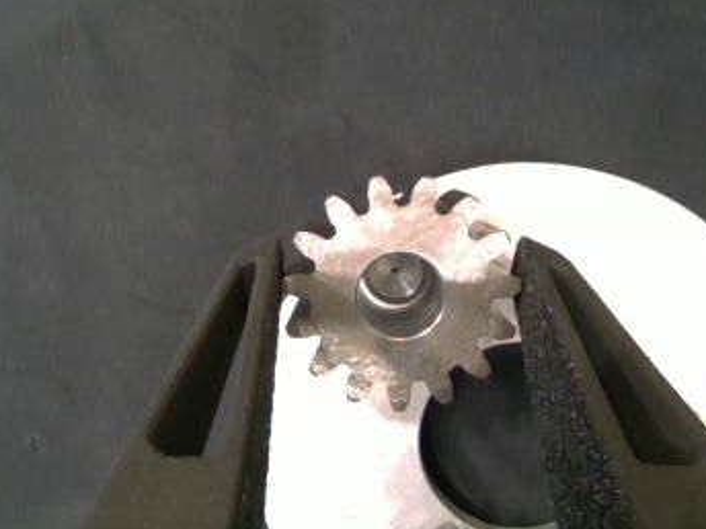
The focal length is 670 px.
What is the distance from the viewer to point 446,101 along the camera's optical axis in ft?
0.557

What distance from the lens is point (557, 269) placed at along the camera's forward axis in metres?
0.108

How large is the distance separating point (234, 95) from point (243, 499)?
0.411ft

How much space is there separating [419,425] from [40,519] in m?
0.111

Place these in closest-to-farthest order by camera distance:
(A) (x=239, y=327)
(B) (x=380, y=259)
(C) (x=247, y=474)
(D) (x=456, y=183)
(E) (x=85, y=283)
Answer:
(C) (x=247, y=474), (A) (x=239, y=327), (B) (x=380, y=259), (D) (x=456, y=183), (E) (x=85, y=283)

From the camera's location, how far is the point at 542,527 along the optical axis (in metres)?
0.168

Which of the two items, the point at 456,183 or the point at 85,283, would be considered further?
the point at 85,283

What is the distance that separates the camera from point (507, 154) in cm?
16.9

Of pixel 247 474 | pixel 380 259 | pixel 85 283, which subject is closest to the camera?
pixel 247 474

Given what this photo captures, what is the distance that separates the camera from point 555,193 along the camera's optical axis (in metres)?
0.158

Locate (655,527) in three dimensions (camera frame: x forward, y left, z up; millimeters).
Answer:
(69, -32, -28)

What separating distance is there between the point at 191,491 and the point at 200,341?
0.088 feet

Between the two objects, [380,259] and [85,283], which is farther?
[85,283]

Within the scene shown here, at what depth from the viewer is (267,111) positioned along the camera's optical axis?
17.3 cm

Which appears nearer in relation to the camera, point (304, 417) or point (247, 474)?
point (247, 474)

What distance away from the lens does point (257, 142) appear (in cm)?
17.4

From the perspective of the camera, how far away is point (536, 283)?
0.347ft

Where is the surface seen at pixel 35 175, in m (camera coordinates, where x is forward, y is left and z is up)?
(0.179, 0.086, 0.024)

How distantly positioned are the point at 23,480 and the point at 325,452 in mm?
88

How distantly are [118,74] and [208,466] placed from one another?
13.3 cm

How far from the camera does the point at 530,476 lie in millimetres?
170

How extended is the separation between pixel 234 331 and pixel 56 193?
0.343 feet

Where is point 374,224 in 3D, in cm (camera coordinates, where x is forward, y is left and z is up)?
(11.3, -0.4, 0.7)
